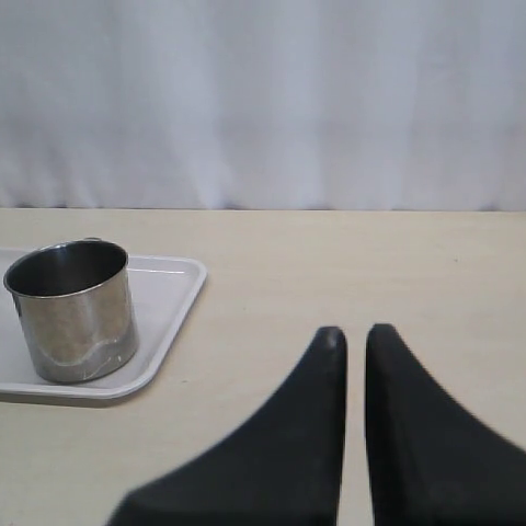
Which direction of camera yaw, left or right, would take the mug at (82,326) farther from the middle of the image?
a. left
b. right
b.

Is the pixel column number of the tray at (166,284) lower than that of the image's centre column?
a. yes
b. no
a.

